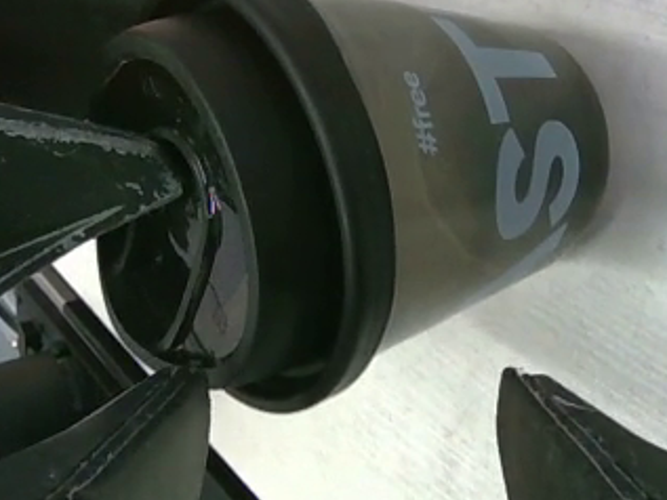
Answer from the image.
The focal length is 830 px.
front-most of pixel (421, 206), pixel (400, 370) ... Pixel (421, 206)
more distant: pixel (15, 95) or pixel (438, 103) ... Pixel (15, 95)
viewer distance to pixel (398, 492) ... 0.298 m
